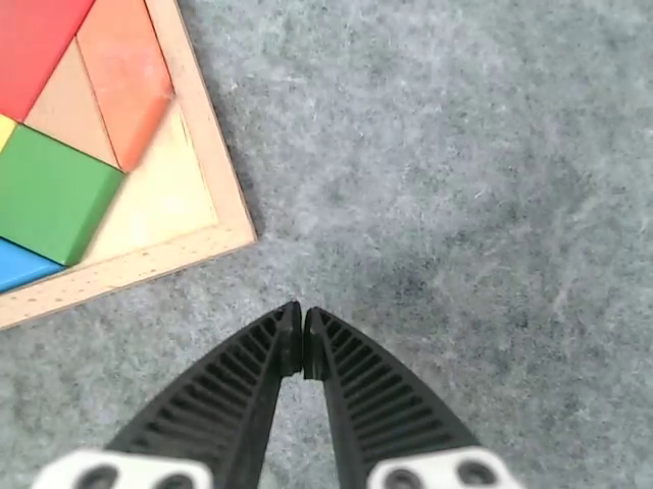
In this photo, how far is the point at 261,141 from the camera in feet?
0.549

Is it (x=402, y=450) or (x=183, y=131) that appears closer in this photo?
(x=402, y=450)

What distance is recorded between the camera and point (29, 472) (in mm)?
154

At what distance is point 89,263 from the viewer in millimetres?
158

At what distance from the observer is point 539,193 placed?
172mm

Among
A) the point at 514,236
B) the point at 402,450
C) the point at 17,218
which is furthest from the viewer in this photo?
the point at 514,236

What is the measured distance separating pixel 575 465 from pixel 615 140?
122 mm

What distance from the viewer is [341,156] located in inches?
6.64

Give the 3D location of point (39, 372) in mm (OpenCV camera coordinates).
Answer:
(-102, 44, 157)

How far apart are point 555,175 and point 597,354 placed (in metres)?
0.068

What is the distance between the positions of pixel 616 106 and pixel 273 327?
6.11 inches

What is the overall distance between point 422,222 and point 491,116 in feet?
0.158

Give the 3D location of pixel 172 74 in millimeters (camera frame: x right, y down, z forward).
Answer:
(-57, -58, 158)

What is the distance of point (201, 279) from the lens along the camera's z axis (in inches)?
6.43

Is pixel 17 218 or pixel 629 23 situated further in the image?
pixel 629 23

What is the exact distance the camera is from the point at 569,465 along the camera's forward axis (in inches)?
6.57

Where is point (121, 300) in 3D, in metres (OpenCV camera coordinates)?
(-0.075, 0.019, 0.161)

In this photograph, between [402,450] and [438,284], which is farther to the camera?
[438,284]

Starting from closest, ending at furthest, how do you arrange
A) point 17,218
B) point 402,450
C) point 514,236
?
1. point 402,450
2. point 17,218
3. point 514,236

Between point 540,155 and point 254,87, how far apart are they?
10.9 centimetres

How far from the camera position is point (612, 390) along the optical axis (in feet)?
0.558

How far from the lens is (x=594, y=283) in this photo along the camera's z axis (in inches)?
6.77

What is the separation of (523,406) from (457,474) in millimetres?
108
